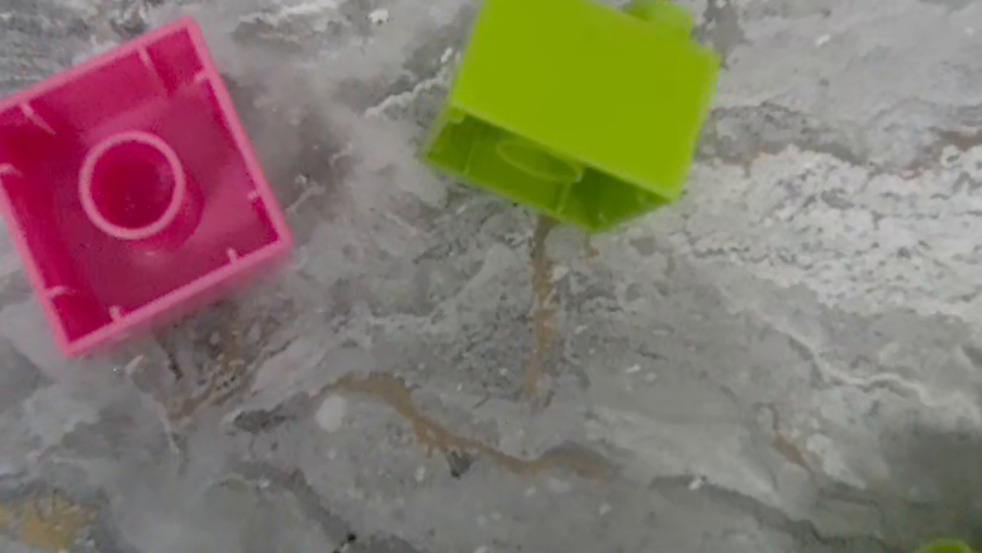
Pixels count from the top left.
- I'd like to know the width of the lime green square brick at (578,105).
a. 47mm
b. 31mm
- b
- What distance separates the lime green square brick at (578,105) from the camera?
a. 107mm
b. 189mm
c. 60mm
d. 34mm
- a
